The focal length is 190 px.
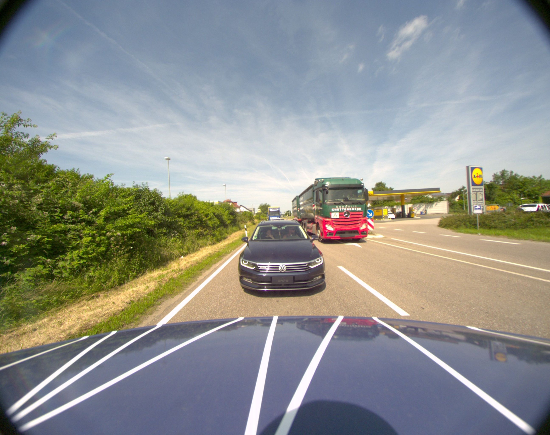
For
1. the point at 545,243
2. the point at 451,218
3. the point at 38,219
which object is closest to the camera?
the point at 38,219

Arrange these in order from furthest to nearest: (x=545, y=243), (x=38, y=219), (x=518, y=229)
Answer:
1. (x=518, y=229)
2. (x=545, y=243)
3. (x=38, y=219)

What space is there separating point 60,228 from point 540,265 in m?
14.7

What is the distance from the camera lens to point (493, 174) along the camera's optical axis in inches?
2310

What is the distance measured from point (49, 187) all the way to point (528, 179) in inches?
3835

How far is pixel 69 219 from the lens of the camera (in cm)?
595

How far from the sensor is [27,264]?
198 inches

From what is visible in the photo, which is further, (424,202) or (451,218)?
(424,202)

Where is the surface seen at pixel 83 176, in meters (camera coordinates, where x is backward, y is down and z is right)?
(-8.36, -1.88, -8.32)

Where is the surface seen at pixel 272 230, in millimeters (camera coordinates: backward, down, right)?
(-5399, 312, -111)

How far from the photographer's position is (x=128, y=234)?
7098 millimetres

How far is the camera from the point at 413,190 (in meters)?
39.5

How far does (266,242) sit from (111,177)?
6444 mm

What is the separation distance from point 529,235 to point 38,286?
22.2m

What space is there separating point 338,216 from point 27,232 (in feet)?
44.7

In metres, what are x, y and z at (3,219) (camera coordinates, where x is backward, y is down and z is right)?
(-4.93, -0.01, -6.96)

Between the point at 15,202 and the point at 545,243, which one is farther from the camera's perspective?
the point at 545,243

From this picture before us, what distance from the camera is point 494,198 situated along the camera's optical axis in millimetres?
52847

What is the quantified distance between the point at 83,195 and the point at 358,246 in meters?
11.9

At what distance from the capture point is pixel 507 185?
55498 mm

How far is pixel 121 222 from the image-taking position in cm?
725

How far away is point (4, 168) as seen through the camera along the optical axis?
6359mm
